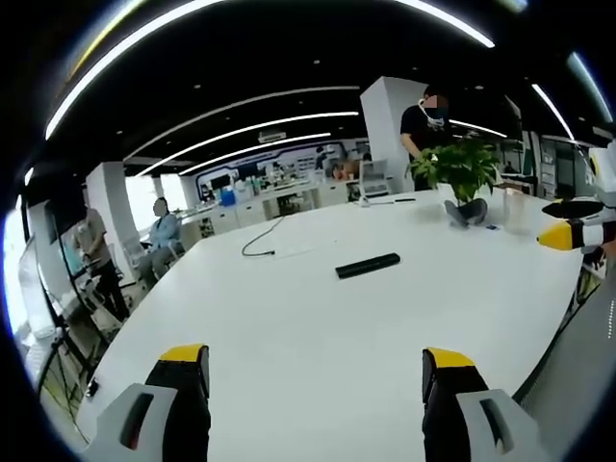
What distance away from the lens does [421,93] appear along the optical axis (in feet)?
7.53

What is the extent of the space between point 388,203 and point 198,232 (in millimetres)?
3242

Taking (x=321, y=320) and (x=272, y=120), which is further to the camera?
(x=272, y=120)

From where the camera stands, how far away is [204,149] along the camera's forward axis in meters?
4.34

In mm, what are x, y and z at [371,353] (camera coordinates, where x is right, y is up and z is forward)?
(70, -140, 240)

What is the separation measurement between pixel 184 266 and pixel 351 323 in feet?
2.40

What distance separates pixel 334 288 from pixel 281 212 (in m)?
3.82

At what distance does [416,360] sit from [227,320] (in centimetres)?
33.9

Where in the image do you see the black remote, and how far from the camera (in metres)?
(368, 266), 0.447 metres

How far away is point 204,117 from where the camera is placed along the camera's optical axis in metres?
2.83

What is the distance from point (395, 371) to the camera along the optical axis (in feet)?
0.67

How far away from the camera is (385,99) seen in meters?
2.40

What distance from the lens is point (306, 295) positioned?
1.317ft

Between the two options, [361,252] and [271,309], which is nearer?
[271,309]

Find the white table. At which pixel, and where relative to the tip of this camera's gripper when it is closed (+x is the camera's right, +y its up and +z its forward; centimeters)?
(318, 319), offset (0.2, -6.8, 20.5)

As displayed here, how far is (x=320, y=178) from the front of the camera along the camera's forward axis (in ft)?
10.54

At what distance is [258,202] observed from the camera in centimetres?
257.6

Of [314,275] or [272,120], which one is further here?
[272,120]

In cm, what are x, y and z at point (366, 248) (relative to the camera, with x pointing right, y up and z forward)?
(13.1, -0.1, 55.1)
